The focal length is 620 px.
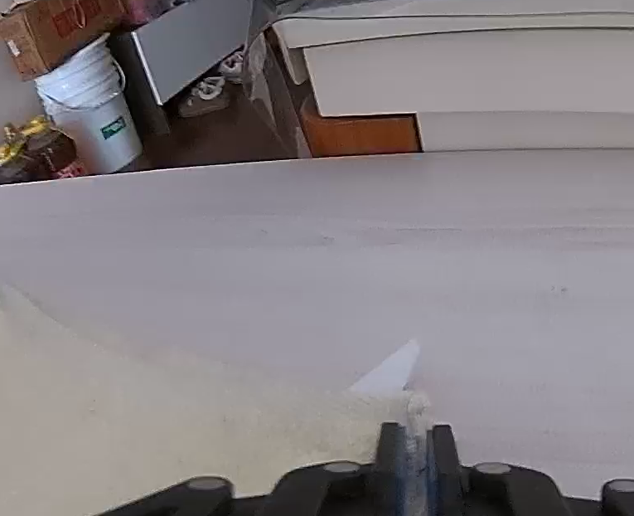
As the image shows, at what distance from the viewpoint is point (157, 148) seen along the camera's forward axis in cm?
219.8

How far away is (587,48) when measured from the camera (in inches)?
9.40

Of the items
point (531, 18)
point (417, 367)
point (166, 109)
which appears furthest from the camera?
point (166, 109)

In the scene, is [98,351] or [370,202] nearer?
[98,351]

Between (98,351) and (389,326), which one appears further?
(98,351)

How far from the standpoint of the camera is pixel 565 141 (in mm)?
289

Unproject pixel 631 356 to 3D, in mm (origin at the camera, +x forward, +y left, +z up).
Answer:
(178, -100, -31)

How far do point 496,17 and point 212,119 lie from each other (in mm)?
2134

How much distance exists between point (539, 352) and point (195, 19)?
8.018 ft

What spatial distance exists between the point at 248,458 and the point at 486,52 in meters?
0.201

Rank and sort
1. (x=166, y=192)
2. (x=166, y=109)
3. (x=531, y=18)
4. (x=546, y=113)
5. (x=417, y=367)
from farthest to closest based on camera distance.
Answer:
(x=166, y=109) > (x=166, y=192) > (x=546, y=113) > (x=531, y=18) > (x=417, y=367)

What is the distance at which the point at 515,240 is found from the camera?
0.794 feet

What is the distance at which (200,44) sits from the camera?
2398 mm

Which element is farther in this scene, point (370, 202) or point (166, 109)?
point (166, 109)

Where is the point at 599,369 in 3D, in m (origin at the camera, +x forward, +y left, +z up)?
(0.178, -0.089, -0.035)

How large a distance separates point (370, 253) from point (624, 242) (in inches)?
4.18

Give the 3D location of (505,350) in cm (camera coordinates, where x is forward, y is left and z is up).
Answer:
(19.7, -6.3, -3.1)

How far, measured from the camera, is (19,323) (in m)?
0.296

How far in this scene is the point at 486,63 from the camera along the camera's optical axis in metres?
0.265

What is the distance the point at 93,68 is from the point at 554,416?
211.5cm

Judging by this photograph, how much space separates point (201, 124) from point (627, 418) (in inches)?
88.28

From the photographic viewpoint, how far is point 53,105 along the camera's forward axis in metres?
1.982

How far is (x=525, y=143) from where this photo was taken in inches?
11.80
